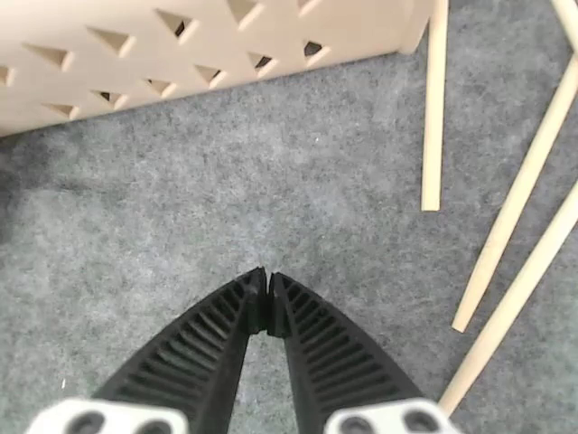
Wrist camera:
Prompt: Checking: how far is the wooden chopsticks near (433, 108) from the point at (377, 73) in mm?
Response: 23

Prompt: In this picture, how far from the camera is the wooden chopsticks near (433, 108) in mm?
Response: 139

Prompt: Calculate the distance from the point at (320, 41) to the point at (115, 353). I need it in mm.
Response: 126

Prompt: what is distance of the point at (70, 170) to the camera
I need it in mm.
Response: 152

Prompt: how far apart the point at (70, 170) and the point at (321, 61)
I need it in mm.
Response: 100

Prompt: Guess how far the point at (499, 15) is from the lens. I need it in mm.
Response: 141

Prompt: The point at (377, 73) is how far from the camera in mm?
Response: 144

